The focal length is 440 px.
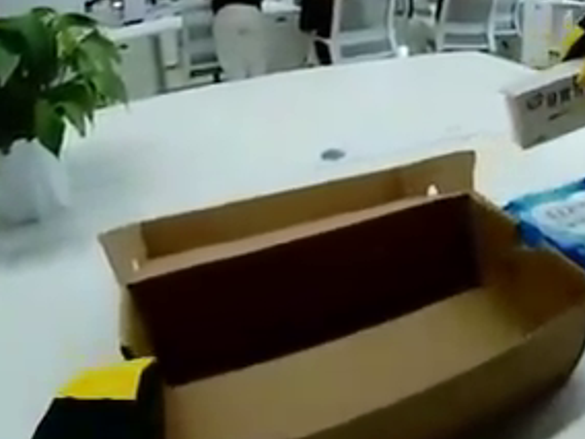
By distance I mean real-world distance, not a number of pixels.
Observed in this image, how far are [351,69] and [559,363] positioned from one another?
1008 millimetres

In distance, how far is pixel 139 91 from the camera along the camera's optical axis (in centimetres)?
299.0

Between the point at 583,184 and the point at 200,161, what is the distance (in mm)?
555

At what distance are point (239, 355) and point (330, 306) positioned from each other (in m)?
0.085

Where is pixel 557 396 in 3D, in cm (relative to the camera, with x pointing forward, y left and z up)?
(25.3, -17.9, -13.5)

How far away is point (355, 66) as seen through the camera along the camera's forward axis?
112.7cm

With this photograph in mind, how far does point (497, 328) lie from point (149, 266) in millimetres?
312

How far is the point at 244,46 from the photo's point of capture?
9.177ft

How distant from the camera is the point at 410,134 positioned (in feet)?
2.243

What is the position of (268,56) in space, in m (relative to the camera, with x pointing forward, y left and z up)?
(3.010, 0.207, 1.156)

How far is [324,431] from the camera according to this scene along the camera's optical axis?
18.4 centimetres

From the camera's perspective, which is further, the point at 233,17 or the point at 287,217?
the point at 233,17

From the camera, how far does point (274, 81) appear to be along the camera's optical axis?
42.20 inches

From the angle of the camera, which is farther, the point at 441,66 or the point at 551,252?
the point at 441,66

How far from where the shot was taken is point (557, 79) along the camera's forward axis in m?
0.322

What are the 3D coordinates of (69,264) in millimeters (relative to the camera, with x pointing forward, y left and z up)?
(486, 279, -60)

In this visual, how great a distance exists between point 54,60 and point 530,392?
645 mm

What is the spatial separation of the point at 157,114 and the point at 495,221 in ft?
2.710

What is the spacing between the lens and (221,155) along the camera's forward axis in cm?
70.4

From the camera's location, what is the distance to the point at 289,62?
310.1 centimetres

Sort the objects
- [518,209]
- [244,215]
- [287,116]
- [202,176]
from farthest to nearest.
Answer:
[287,116], [202,176], [244,215], [518,209]

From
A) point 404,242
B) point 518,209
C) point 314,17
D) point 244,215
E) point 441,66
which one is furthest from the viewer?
point 314,17

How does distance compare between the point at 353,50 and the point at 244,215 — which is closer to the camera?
the point at 244,215
